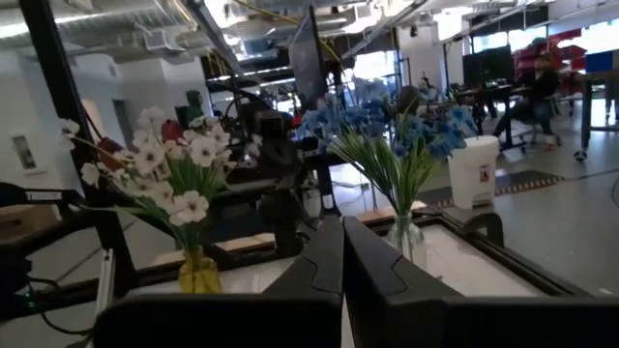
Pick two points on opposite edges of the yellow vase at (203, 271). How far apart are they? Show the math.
Physical span ≈ 6.2 cm
Endpoints: (179, 271), (218, 271)
Apparent span = 218 − 179 = 39 px
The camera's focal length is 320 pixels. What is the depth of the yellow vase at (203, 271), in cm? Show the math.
Depth = focal length × physical span ÷ apparent span = 320 × 6.2 ÷ 39 = 50.9 cm
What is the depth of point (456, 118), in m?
0.491
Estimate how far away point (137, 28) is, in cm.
453.8
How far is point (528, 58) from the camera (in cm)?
468.4
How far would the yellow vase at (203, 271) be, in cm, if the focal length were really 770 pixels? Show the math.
Depth = focal length × physical span ÷ apparent span = 770 × 6.2 ÷ 39 = 122.4 cm
